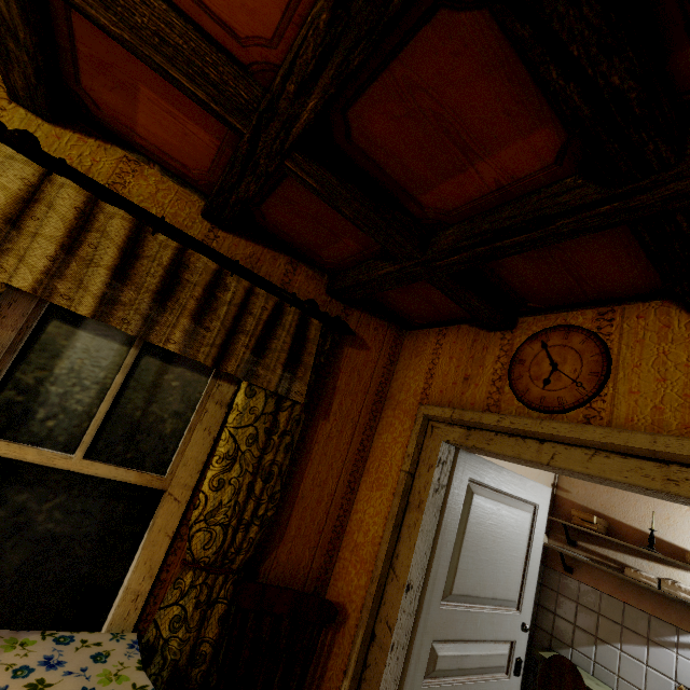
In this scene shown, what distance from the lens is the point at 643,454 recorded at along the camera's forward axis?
4.12ft

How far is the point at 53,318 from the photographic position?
157 cm

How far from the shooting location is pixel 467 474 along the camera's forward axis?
2041mm

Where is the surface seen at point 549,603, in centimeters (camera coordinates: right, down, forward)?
(203, 257, 343)

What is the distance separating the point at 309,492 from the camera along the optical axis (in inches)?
85.4

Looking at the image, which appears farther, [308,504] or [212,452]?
[308,504]

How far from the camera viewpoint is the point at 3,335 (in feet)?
4.69

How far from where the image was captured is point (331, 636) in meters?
2.02

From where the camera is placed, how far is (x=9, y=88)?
4.66 feet

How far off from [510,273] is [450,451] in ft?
3.43

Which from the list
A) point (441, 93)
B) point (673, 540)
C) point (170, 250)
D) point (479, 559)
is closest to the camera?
point (441, 93)

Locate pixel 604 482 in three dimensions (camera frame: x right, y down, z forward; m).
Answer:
(1.06, 0.56, 1.41)

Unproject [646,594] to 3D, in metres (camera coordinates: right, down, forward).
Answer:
(2.57, 2.13, 2.95)

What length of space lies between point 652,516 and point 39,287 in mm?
4531

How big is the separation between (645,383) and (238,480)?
6.10ft

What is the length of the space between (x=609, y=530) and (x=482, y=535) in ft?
7.17

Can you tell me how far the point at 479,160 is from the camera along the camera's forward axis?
1154mm

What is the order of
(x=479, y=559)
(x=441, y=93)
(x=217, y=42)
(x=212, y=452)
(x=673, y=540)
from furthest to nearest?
(x=673, y=540) > (x=479, y=559) > (x=212, y=452) > (x=217, y=42) > (x=441, y=93)

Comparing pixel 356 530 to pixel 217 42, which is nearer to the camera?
pixel 217 42

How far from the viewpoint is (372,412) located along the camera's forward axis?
247 cm

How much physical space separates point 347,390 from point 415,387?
464mm

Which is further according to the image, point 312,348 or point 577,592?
point 577,592

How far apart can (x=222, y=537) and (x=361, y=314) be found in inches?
61.9
